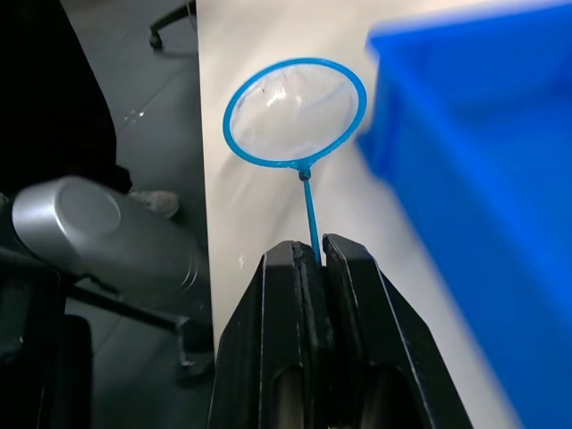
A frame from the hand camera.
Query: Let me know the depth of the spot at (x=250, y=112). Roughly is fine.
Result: 182 mm from the camera.
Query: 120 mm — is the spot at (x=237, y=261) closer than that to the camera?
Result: Nope.
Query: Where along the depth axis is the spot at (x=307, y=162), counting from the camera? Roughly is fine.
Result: It's 165 mm away.
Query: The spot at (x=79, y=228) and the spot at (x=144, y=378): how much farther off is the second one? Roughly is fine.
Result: Roughly 511 mm farther from the camera.
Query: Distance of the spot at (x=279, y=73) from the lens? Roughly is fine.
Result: It's roughly 184 mm from the lens.
